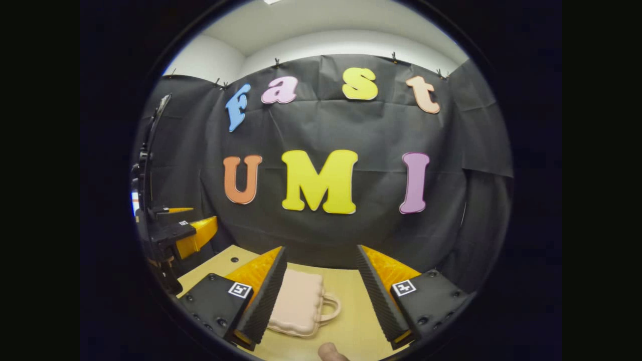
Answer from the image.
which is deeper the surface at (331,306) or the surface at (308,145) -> surface at (308,145)
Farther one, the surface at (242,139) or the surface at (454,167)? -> surface at (242,139)
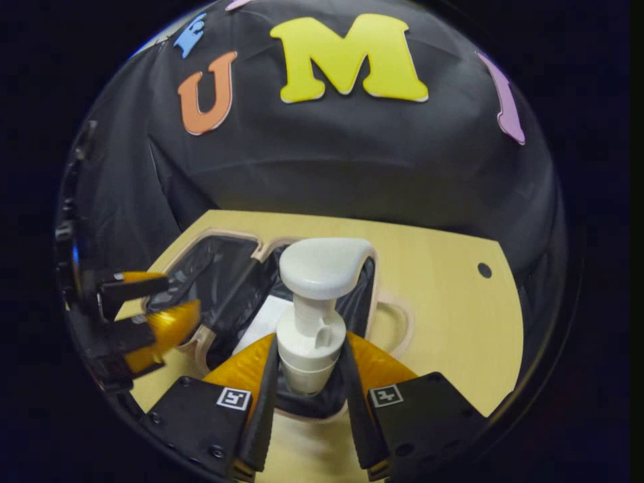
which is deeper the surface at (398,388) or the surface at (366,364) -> surface at (366,364)
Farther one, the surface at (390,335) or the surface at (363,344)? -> surface at (390,335)
